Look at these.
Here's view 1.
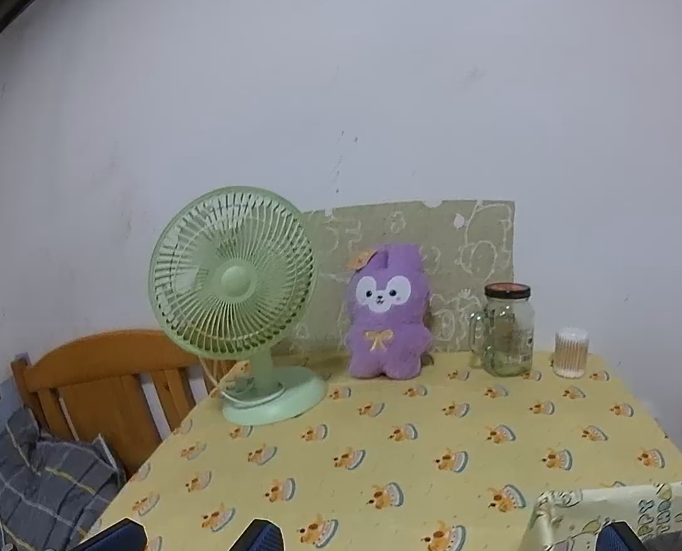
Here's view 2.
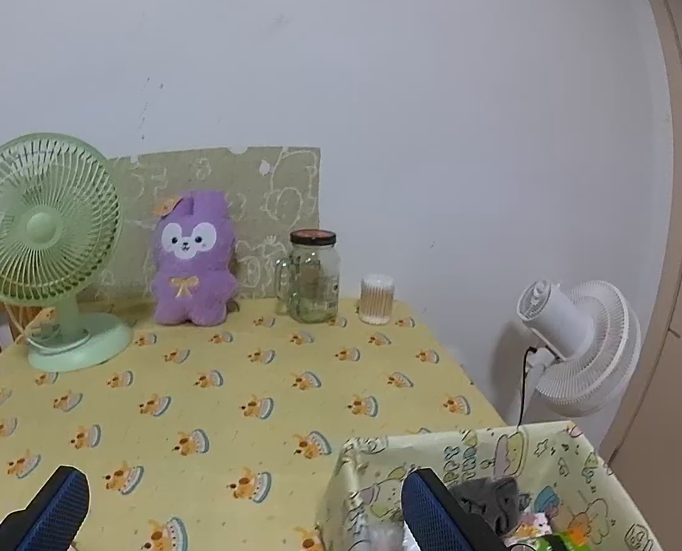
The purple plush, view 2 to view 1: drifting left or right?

right

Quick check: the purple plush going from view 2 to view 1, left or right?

right

